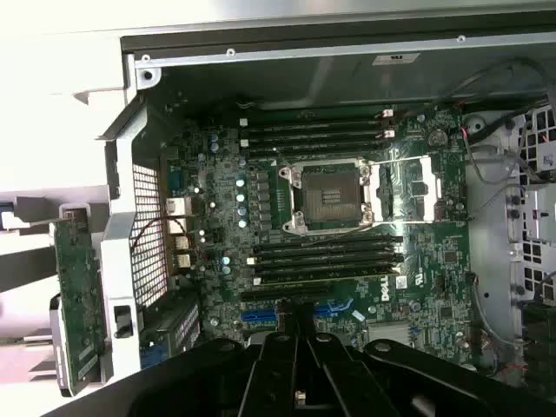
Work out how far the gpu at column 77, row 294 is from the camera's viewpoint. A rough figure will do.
30 cm
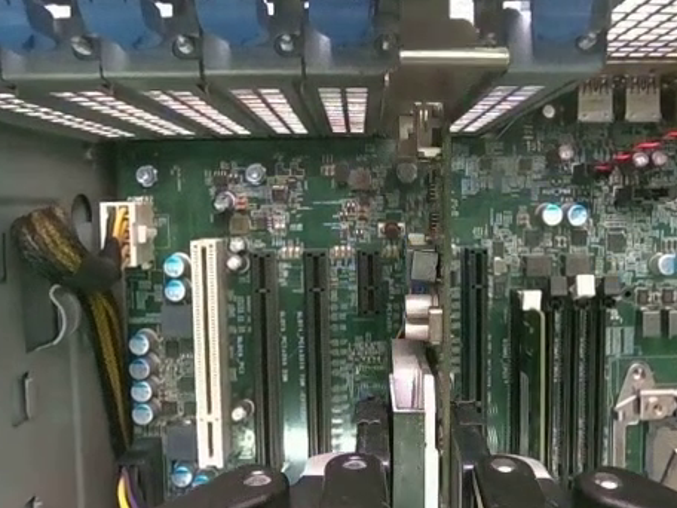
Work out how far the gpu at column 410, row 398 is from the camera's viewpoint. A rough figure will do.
14 cm
